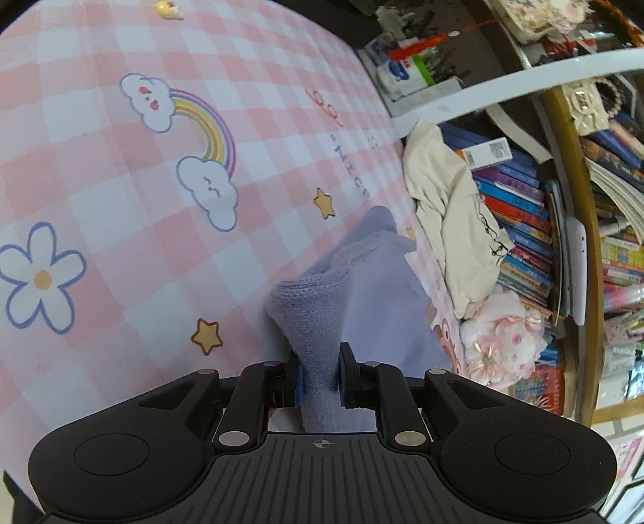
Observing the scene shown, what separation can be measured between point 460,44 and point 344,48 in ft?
1.266

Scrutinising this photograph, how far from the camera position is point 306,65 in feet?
0.884

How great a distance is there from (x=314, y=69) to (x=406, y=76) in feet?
0.997

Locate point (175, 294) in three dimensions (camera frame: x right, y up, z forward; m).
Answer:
(-0.063, -0.007, 0.117)

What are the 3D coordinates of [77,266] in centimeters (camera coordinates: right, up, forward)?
(-9.0, 0.4, 8.3)

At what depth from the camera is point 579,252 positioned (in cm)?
40.1

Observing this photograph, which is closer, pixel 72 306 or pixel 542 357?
pixel 72 306

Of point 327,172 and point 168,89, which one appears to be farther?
point 327,172

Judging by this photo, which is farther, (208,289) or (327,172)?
(327,172)

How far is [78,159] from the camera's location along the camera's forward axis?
0.280 feet

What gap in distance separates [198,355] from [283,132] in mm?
170

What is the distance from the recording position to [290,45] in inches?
9.83

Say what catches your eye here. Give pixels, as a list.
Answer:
- small toy (169, 9)

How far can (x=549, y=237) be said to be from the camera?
502 millimetres

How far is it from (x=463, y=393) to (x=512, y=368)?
0.539 metres

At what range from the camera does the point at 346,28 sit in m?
0.374

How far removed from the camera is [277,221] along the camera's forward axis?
18.1 cm

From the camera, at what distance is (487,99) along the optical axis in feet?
1.264
